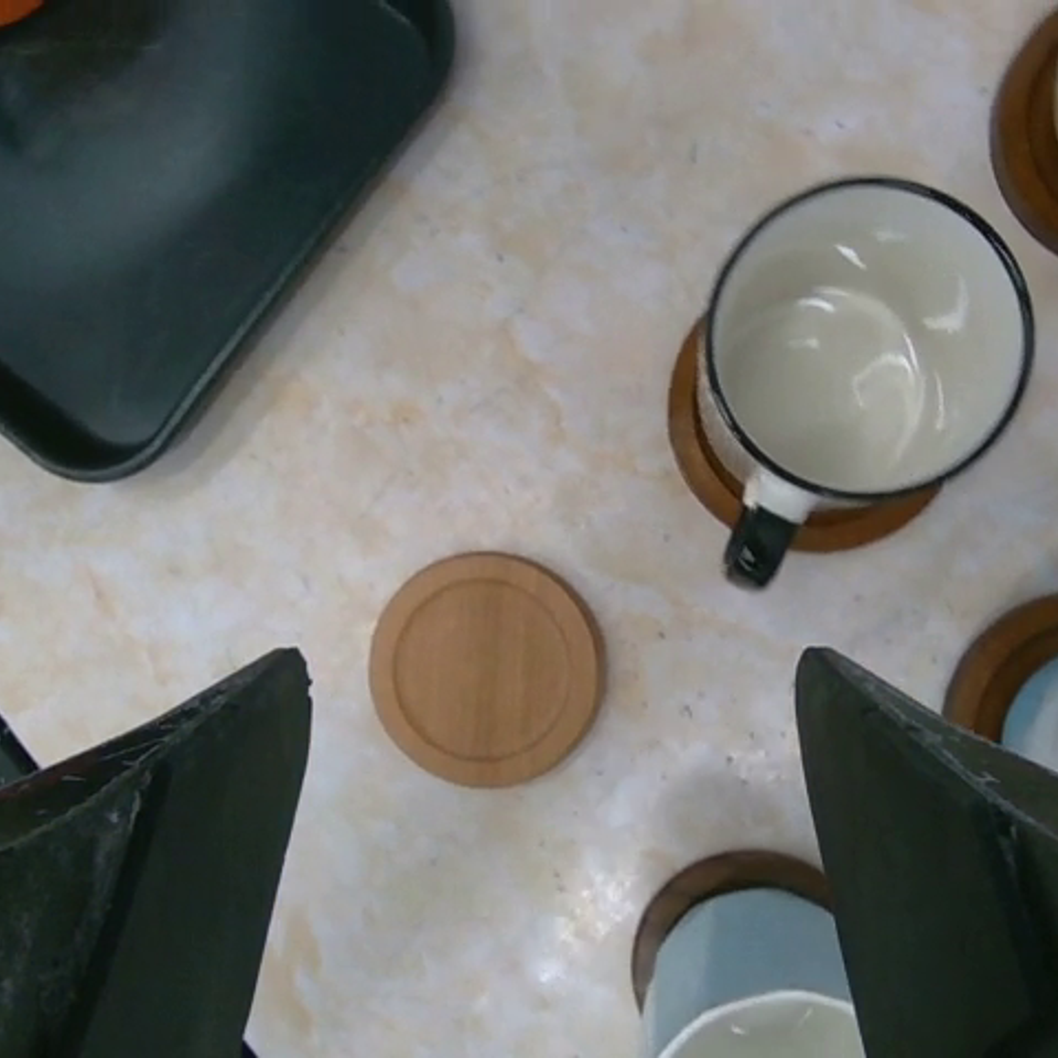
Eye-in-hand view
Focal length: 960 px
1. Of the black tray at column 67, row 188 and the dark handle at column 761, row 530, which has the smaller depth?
the dark handle
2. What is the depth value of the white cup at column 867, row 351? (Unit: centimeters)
about 35.3 cm
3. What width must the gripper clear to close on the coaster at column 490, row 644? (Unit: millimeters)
about 90 mm
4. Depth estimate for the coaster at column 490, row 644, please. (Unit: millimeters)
about 365 mm
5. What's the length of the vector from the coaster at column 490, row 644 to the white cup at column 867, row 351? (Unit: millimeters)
about 179 mm
